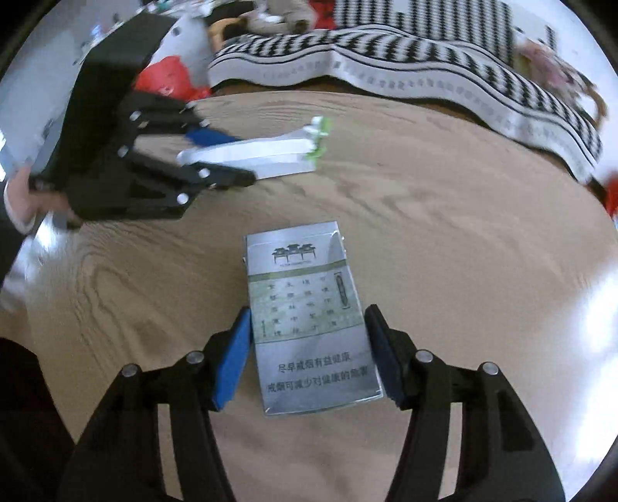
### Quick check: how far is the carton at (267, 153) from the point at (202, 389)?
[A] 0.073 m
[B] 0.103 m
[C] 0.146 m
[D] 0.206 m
C

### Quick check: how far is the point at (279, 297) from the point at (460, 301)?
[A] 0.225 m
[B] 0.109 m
B

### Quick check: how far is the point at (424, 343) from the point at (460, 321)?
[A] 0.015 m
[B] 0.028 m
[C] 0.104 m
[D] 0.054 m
B

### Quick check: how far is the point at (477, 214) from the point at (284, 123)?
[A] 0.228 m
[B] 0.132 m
A

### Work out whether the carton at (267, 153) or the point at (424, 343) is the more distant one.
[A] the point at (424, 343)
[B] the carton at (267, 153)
B

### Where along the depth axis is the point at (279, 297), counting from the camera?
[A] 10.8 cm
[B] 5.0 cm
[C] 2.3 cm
A

